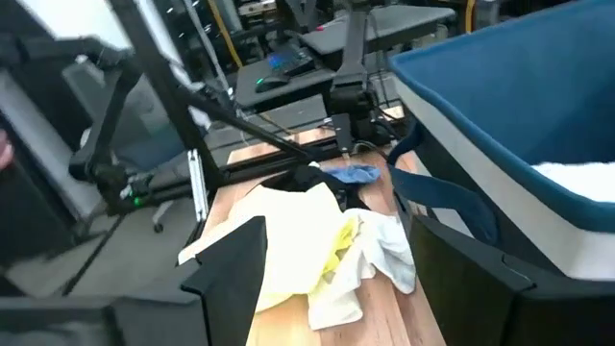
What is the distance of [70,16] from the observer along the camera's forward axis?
112.15 inches

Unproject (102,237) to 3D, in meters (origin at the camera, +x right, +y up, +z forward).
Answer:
(-1.912, -0.581, 2.794)

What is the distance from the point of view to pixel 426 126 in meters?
0.25

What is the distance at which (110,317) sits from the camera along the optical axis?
1.35 inches

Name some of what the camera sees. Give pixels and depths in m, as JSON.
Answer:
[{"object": "neon-yellow shirt", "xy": [288, 251], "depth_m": 0.436}]

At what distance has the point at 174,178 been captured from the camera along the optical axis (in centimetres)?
85.5

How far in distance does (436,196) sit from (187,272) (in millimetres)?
185

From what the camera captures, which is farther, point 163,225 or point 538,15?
point 163,225

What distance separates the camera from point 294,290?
40.5 centimetres

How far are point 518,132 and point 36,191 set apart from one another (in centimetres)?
339.4

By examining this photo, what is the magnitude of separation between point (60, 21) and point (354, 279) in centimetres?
373.1

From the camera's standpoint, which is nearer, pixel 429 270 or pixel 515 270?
pixel 515 270

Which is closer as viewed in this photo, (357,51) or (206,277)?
(206,277)

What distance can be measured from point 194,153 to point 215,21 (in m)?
3.15

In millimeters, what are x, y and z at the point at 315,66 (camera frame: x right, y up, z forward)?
(8, 433, 1261)

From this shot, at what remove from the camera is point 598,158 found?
0.38 m

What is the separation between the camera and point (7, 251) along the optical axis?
2.74 meters

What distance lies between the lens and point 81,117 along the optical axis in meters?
2.79
